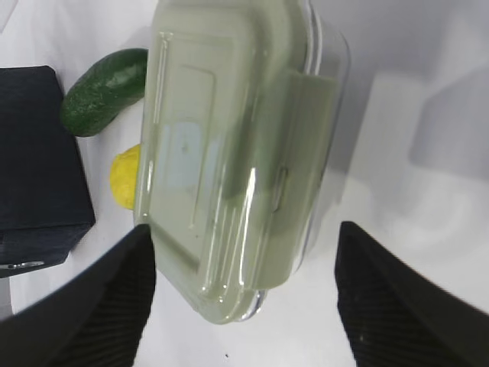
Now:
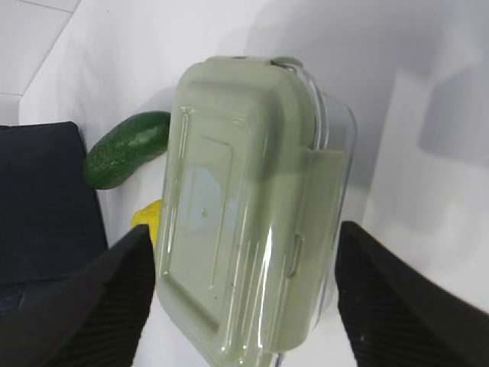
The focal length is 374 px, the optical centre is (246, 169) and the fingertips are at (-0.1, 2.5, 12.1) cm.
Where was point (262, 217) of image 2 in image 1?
[245, 149]
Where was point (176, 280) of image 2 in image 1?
[155, 222]
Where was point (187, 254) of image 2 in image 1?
[167, 194]
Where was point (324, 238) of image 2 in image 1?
[311, 173]
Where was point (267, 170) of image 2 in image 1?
[252, 97]
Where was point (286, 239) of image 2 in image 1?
[271, 172]
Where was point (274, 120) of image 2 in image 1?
[261, 39]
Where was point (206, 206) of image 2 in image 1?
[187, 141]
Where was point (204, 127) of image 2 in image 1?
[184, 54]
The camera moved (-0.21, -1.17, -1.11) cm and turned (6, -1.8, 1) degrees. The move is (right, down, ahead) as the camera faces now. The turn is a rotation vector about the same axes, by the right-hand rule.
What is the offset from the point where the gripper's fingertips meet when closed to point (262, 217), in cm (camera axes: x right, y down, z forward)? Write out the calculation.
In image 1: (245, 149)
Lens distortion: small
With the camera's turn undone = (245, 149) rotated by (-6, 1.8, -1) degrees = (257, 188)
Shift in y = 188 - 217 = -29 px
Pixels from centre = 188 - 169 = 19 px
Depth = (focal length * move down - pixels from centre * move ahead) / shift = (374 * (-1.17) - 19 * (-1.11)) / (-29) = (-437.58 - (-21.09)) / (-29) = -416.49 / (-29) = 14.4 cm
Right of the camera = (x - centre x) * depth / focal length = (262 - 246) * 14.4 / 374 = 0.6 cm
Down from the camera = (y - centre y) * depth / focal length = (217 - 169) * 14.4 / 374 = 1.8 cm
From the fingertips = (right, down, depth) - fingertips = (0.6, 1.8, 14.4) - (-0.1, 2.5, 12.1) = (0.7, -0.7, 2.3) cm
Between the fingers? no
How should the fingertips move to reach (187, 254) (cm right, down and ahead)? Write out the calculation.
In image 1: (167, 194)
Lens distortion: small
With the camera's turn undone = (167, 194) rotated by (-6, 1.8, -1) degrees = (179, 235)
Shift in y = 235 - 254 = -19 px
Pixels from centre = 235 - 169 = 66 px
Depth = (focal length * move down - pixels from centre * move ahead) / shift = (374 * (-1.17) - 66 * (-1.11)) / (-19) = (-437.58 - (-73.26)) / (-19) = -364.32 / (-19) = 19.2 cm
Right of the camera = (x - centre x) * depth / focal length = (187 - 246) * 19.2 / 374 = -3.0 cm
Down from the camera = (y - centre y) * depth / focal length = (254 - 169) * 19.2 / 374 = 4.4 cm
From the fingertips = (right, down, depth) - fingertips = (-3.0, 4.4, 19.2) - (-0.1, 2.5, 12.1) = (-2.9, 1.9, 7.1) cm
Between the fingers? no
